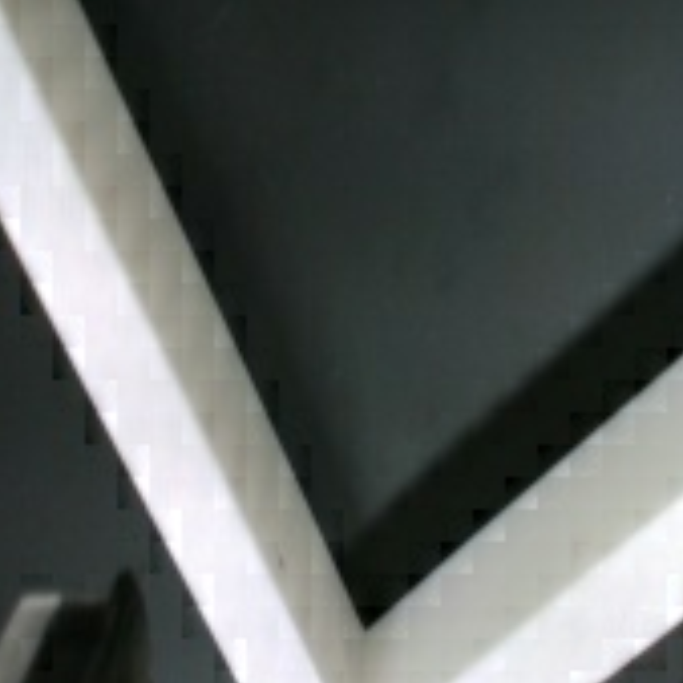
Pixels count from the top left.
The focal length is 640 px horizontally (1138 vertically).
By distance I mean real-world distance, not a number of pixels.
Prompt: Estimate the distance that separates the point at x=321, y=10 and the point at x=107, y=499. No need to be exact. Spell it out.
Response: Four inches

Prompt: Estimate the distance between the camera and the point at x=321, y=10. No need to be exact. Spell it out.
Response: Six inches

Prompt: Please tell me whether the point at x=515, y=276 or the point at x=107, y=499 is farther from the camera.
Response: The point at x=107, y=499

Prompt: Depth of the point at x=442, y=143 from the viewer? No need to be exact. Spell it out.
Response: Seven inches

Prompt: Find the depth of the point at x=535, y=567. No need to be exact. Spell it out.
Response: Seven inches

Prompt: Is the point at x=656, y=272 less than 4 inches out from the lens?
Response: No

